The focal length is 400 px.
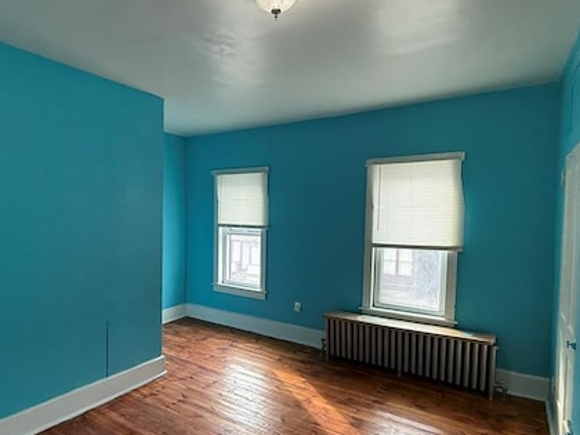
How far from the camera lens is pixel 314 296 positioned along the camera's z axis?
4.53 m

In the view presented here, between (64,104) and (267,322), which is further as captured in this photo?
(267,322)

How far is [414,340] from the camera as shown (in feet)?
12.2

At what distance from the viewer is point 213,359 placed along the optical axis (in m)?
3.95

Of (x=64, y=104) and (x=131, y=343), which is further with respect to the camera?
(x=131, y=343)

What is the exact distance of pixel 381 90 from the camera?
3.57 metres

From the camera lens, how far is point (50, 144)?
8.64 feet

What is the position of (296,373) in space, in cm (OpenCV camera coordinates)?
(4, 149, 373)

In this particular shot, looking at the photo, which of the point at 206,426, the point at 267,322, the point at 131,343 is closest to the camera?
the point at 206,426

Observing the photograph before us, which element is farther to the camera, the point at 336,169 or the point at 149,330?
the point at 336,169

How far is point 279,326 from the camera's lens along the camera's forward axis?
4.76m

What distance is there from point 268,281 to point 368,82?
8.41 ft

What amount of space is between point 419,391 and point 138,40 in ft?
11.4

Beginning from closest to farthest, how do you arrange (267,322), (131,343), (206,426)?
(206,426)
(131,343)
(267,322)

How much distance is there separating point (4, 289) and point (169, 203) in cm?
291

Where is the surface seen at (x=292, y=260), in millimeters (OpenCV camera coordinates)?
(3, 514, 4687)

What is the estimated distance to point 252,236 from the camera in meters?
5.07

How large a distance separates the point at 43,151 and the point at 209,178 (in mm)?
2763

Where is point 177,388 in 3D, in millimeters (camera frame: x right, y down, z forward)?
(-978, 1483, 3269)

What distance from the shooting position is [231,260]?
5.24m

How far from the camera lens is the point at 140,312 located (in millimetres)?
3325

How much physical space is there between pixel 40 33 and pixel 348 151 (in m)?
2.95

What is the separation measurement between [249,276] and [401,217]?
81.2 inches
